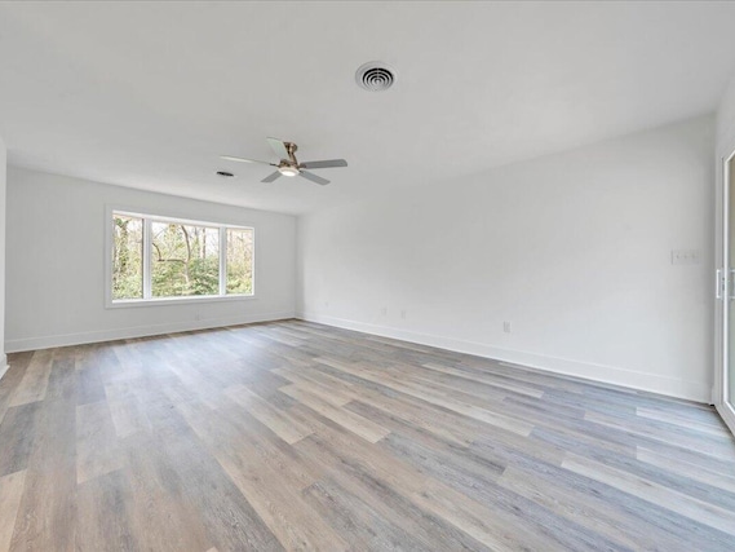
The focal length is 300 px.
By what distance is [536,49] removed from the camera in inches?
66.9

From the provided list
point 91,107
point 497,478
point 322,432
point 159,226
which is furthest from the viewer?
point 159,226

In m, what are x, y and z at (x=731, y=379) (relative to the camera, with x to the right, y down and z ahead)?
(2.72, 0.77, 2.10)

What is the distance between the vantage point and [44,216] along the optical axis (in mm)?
4161

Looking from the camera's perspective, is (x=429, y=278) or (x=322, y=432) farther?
(x=429, y=278)

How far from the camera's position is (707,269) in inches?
93.2

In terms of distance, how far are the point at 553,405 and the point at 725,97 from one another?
2.62 m

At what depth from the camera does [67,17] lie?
1.59 metres

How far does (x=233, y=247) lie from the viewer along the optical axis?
6189 mm

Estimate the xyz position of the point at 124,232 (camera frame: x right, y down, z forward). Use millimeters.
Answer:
(-3901, -713, 4941)

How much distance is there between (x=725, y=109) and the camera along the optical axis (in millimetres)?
2076

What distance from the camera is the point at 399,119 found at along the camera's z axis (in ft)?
8.26

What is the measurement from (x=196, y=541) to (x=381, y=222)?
14.5ft

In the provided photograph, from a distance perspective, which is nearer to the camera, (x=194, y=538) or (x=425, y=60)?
(x=194, y=538)

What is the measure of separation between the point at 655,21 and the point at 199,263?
6430 millimetres

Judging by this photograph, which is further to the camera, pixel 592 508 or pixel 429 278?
pixel 429 278

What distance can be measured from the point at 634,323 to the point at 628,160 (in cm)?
154

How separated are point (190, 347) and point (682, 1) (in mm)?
5479

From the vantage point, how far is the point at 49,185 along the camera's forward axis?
4.19m

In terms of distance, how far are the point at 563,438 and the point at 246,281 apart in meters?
5.95

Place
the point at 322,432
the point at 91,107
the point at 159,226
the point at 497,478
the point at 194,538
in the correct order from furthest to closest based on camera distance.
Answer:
the point at 159,226
the point at 91,107
the point at 322,432
the point at 497,478
the point at 194,538

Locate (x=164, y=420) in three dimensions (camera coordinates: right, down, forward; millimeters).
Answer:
(-1453, 1041, 2196)

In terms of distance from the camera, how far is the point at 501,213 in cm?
360
